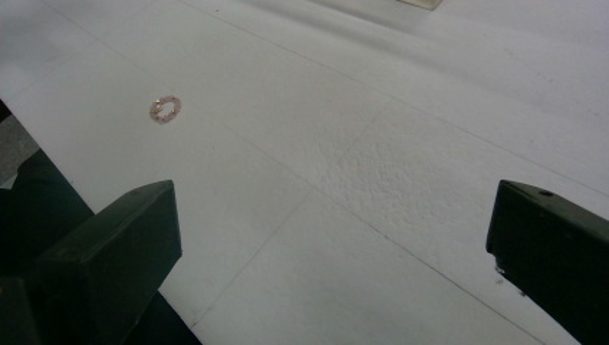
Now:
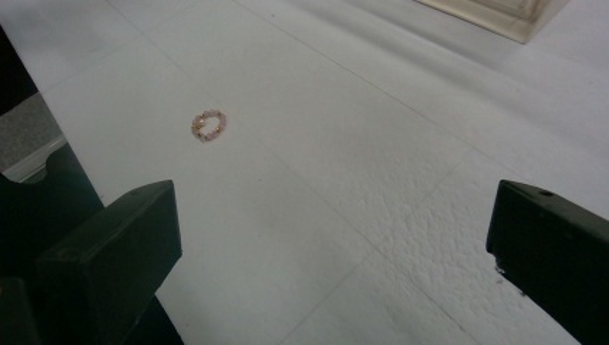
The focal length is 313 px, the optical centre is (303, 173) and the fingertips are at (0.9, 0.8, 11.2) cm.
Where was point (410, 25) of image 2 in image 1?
[336, 5]
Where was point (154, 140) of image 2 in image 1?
[116, 128]
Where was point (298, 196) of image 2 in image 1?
[247, 156]
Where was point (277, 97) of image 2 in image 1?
[225, 78]
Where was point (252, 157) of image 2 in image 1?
[205, 130]
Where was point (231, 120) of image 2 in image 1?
[185, 103]
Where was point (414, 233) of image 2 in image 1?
[346, 171]
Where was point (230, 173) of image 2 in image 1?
[187, 146]
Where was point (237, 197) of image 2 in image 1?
[195, 165]
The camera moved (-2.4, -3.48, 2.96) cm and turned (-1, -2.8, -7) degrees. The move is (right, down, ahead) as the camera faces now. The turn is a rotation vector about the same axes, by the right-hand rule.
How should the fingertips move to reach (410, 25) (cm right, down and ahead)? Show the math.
Same point in image 1: (336, 5)
Lens distortion: small
Without the rotation = (336, 5) rotated by (1, 2.8, 7) degrees = (373, 3)
Shift in x = 373 − 410 = -37 px
Pixels from centre = 373 − 303 = 70 px
Depth = (focal length × move right − pixels from centre × move ahead) / shift = (313 × (-2.4) − 70 × 2.96) / (-37) = (-751.2 − 207.2) / (-37) = -958.4 / (-37) = 25.9 cm
Right of the camera ≈ 8.9 cm
Down from the camera ≈ -12.4 cm
From the fingertips = (right, down, depth) − fingertips = (8.9, -12.4, 25.9) − (0.9, 0.8, 11.2) = (8.0, -13.2, 14.7) cm
If I closed now, would that point be between the fingertips? no
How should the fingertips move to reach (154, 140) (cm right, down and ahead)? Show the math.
Same point in image 1: (116, 128)
Lens distortion: small
Without the rotation = (116, 128) rotated by (1, 2.8, 7) degrees = (143, 103)
Shift in y = 103 − 140 = -37 px
Pixels from centre = 103 − 173 = -70 px
Depth = (focal length × move down − pixels from centre × move ahead) / shift = (313 × (-3.48) − (-70) × 2.96) / (-37) = (-1089.24 − (-207.2)) / (-37) = -882.04 / (-37) = 23.8 cm
Right of the camera = (x − centre x) × depth / focal length = (154 − 303) × 23.8 / 313 = -11.3 cm
Down from the camera = (y − centre y) × depth / focal length = (140 − 173) × 23.8 / 313 = -2.5 cm
From the fingertips = (right, down, depth) − fingertips = (-11.3, -2.5, 23.8) − (0.9, 0.8, 11.2) = (-12.2, -3.3, 12.6) cm
If I closed now, would that point be between the fingertips? no
